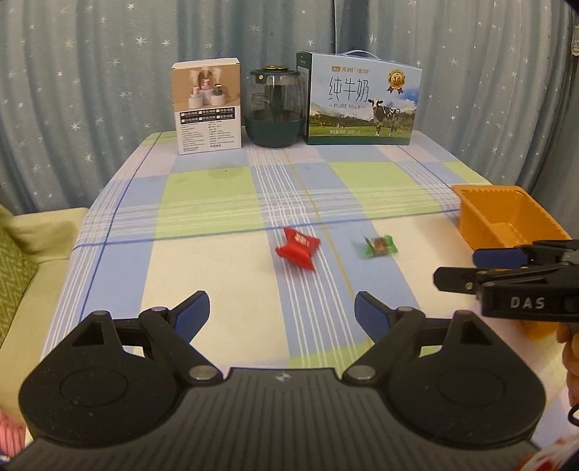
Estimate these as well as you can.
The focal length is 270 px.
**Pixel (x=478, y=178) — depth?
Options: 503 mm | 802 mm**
503 mm

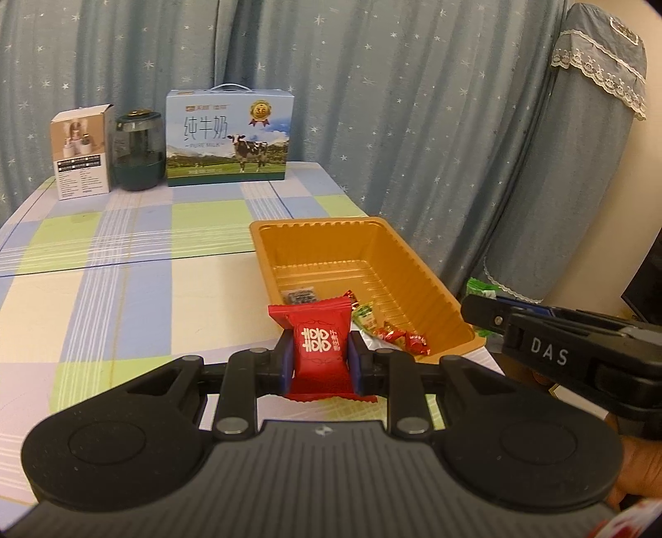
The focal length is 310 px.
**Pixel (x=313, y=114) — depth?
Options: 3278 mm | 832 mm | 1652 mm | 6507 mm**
832 mm

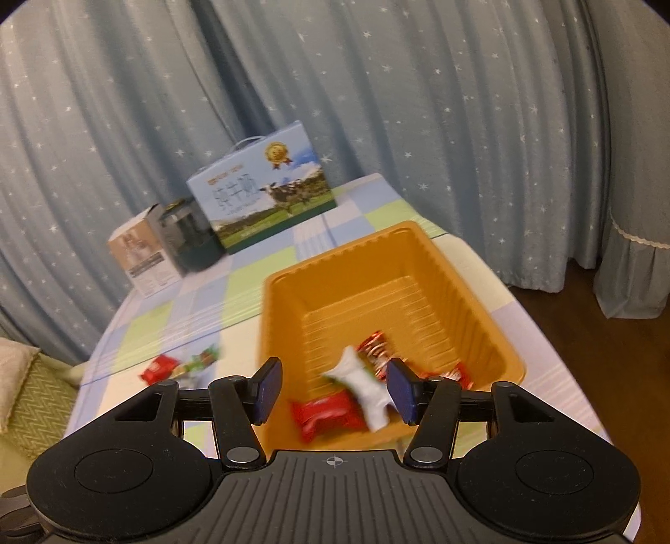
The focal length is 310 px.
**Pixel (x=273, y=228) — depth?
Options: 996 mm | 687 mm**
687 mm

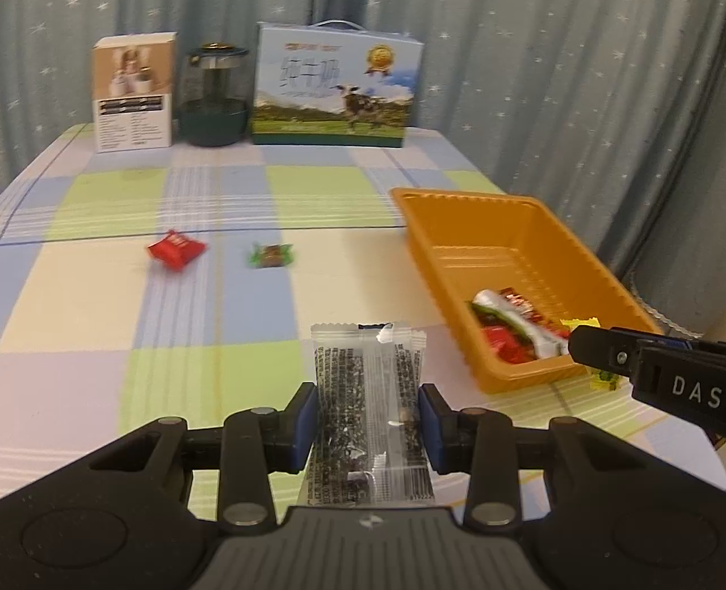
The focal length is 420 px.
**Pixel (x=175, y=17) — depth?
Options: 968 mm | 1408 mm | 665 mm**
665 mm

